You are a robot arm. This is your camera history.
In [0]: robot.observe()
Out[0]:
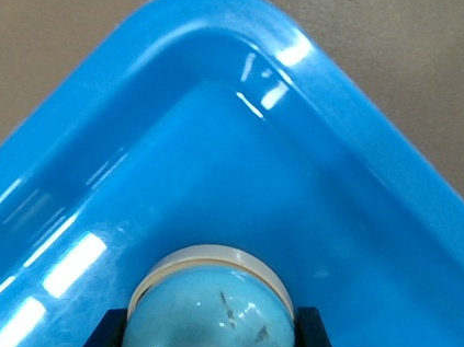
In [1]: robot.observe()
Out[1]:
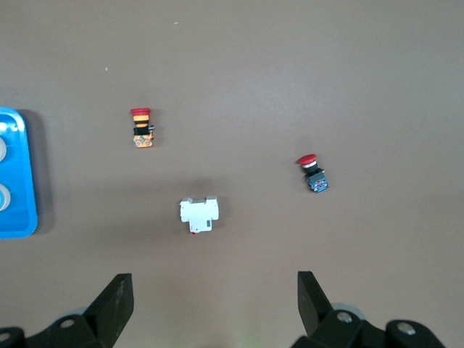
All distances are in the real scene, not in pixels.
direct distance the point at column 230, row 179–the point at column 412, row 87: 43.5 cm
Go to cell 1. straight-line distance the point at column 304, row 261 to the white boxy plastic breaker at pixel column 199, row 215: 26.8 cm
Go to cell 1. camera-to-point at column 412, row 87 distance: 59.3 cm
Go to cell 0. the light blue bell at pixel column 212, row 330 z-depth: 12.5 cm
